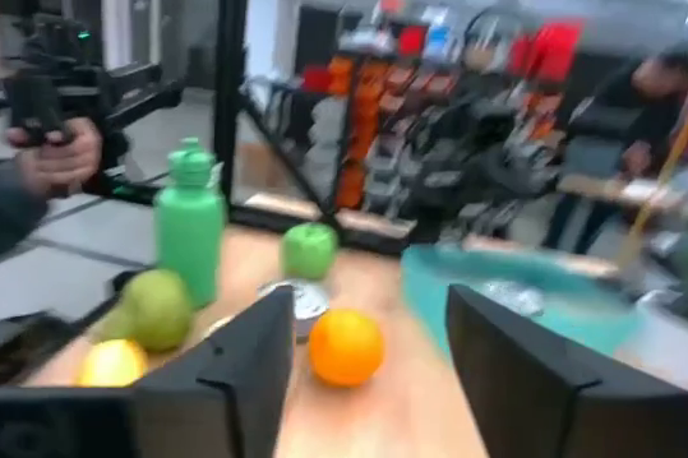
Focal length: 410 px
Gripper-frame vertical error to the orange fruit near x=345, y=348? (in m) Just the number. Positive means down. 0.183
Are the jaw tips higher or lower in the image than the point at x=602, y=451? higher
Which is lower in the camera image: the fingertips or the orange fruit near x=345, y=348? the orange fruit near x=345, y=348
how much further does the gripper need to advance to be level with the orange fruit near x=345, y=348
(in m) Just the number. 0.227
